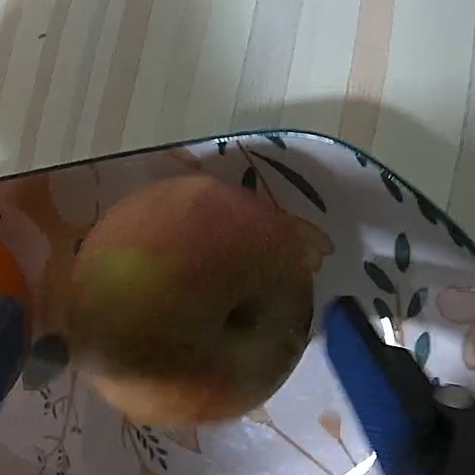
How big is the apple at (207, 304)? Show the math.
Real span: about 5.4 cm
Opposite edges: (71, 283), (311, 321)
Apparent span = sqrt((311 - 71)^2 + (321 - 283)^2) = 243 px
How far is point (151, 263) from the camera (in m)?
0.090
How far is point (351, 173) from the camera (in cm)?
11.4
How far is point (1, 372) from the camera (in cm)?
8.4
